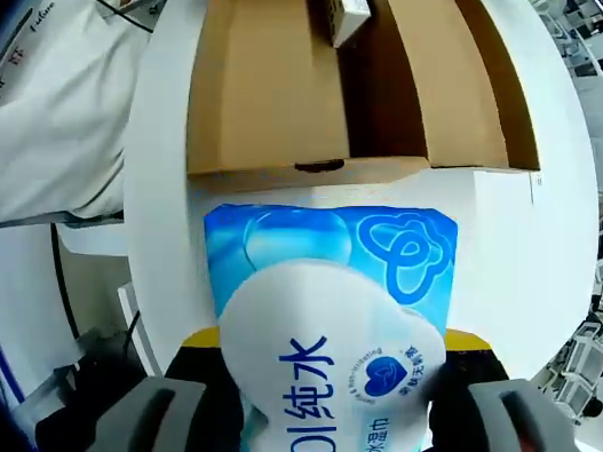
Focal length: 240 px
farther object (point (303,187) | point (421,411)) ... point (303,187)
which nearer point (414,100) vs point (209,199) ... point (414,100)
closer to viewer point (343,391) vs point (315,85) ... point (343,391)
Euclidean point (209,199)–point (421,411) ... 22 cm
